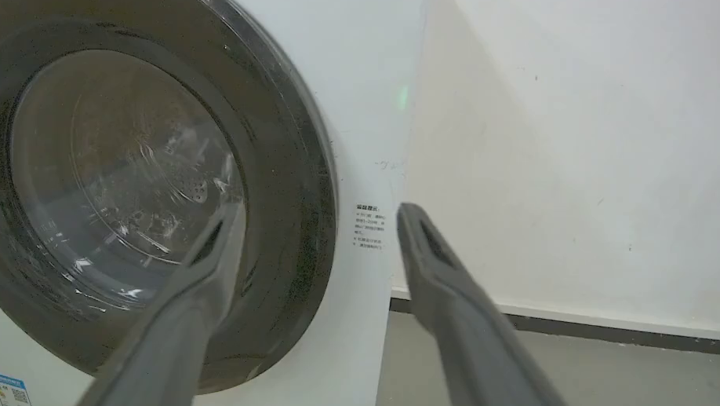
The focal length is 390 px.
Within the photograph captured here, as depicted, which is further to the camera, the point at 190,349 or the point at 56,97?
the point at 56,97

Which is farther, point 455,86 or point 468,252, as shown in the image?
point 468,252

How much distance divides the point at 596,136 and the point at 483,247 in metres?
0.329

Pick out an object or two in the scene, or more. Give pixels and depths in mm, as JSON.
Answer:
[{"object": "white wall", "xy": [598, 111], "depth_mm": 820}]

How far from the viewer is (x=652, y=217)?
89.6 cm

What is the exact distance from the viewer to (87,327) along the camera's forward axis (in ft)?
1.429

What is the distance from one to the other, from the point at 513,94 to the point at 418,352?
1.961 feet

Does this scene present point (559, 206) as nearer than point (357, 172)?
No

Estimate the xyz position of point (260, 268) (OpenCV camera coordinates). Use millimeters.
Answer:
(-101, 67, 383)

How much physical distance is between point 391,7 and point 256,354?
1.190 ft

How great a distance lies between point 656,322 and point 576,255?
0.898ft

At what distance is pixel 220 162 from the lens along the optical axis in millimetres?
419

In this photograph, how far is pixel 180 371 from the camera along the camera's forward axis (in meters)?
0.067

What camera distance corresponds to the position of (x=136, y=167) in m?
0.438

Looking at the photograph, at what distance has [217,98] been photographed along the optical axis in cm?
33.2

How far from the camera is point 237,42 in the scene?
0.967ft

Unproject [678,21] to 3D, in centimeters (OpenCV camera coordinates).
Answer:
(58.9, -33.6, 75.1)

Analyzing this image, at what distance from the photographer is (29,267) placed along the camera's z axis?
1.412 feet
